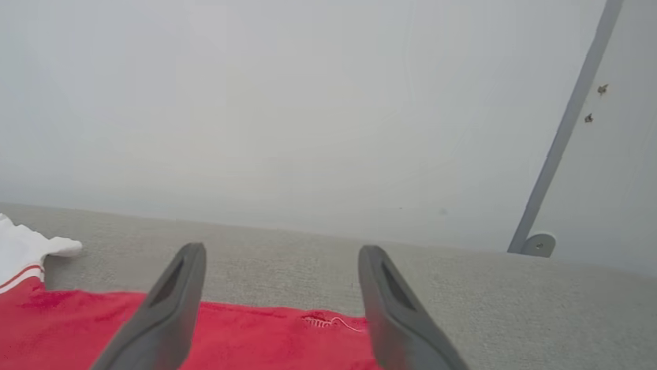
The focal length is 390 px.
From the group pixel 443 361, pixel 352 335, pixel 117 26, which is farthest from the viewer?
pixel 117 26

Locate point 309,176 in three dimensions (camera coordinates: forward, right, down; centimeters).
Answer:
(51.2, -2.6, -1.1)

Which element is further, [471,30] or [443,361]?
[471,30]

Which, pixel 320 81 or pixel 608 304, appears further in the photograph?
pixel 320 81

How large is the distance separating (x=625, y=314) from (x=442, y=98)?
0.27m

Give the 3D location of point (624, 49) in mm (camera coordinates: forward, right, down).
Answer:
(501, 342, -157)

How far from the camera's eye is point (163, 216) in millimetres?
529

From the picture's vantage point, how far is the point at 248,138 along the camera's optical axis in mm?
490

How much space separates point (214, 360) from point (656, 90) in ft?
1.95

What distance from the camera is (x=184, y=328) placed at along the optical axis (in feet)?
0.26

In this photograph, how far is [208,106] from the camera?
1.546ft

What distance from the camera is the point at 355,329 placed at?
258 millimetres

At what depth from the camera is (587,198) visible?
22.99 inches

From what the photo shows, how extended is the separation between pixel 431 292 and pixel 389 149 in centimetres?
22.6

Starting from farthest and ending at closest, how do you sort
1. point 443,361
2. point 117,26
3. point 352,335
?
1. point 117,26
2. point 352,335
3. point 443,361

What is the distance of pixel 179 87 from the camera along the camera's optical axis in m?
0.46

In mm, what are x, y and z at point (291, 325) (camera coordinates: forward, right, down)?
(251, -25, 94)

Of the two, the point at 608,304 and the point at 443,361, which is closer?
the point at 443,361

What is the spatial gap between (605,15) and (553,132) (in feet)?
0.42

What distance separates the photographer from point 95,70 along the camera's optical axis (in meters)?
0.45

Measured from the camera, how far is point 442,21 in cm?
44.4

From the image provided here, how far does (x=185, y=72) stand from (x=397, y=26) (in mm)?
243

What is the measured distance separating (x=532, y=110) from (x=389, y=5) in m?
0.21
